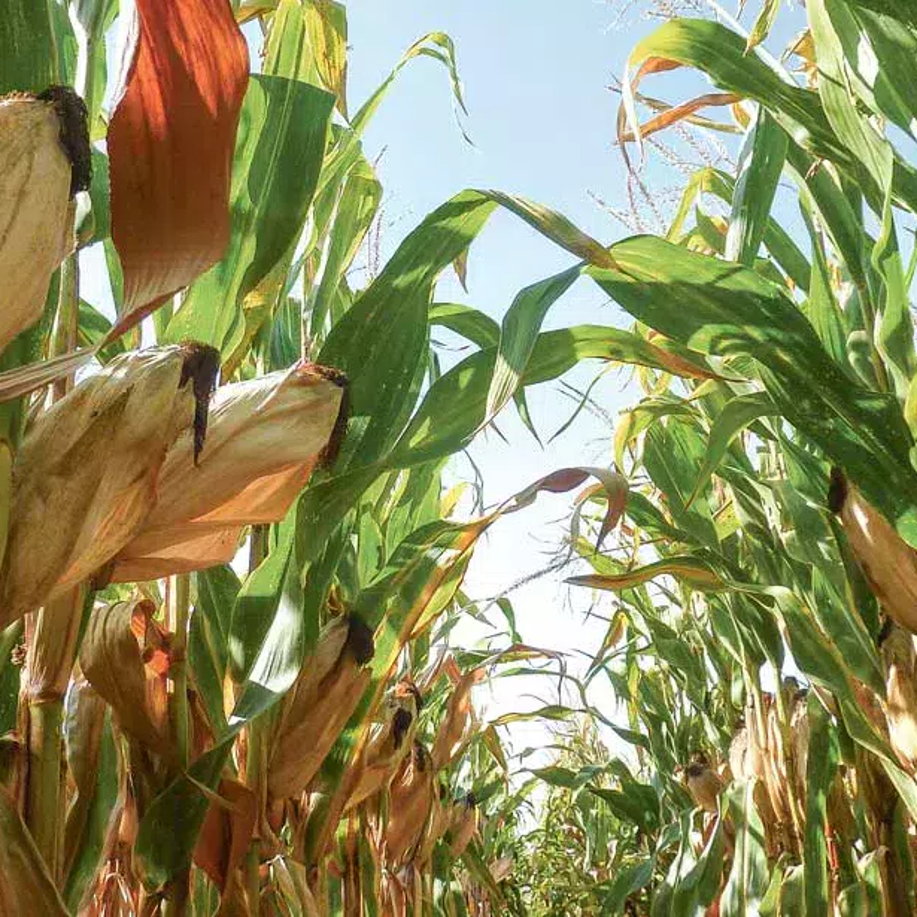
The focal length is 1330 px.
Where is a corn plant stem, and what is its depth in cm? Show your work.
Position in the image: (49, 713)
Edges: (45, 861), (55, 598)
Apparent span = sqrt((55 - 45)^2 + (861 - 598)^2) = 263 px
Physical span ≈ 16.9 cm
Depth = focal length * physical span / apparent span = 1330 * 16.9 / 263 = 85.5 cm
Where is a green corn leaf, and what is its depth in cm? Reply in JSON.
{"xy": [807, 394], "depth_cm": 116.1}
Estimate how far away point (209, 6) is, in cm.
78.7
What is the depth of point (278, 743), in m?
1.233
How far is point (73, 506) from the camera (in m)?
0.733
